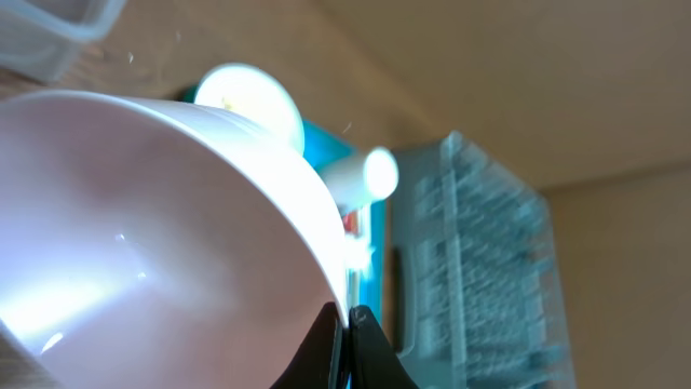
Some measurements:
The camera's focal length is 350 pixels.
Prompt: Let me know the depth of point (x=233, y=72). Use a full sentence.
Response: In this image, the depth of point (x=233, y=72) is roughly 33.3 centimetres.

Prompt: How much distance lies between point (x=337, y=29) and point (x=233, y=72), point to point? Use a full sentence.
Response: Going straight from point (x=337, y=29) to point (x=233, y=72) covers 27.7 centimetres.

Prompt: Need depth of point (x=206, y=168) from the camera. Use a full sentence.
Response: In this image, the depth of point (x=206, y=168) is roughly 12.1 centimetres.

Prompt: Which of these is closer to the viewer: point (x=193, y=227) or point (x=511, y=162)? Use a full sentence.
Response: Comparing how far point (x=193, y=227) and point (x=511, y=162) are from the camera, the nearer is point (x=193, y=227).

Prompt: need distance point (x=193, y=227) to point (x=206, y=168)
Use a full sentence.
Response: Measured point to point, point (x=193, y=227) and point (x=206, y=168) are 3.1 centimetres apart.

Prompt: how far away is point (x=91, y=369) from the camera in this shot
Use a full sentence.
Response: Point (x=91, y=369) appears at a camera distance of 11.6 centimetres.

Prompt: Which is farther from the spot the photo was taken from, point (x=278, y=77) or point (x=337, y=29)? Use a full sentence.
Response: Looking at point (x=278, y=77) and point (x=337, y=29), the one further back is point (x=337, y=29).

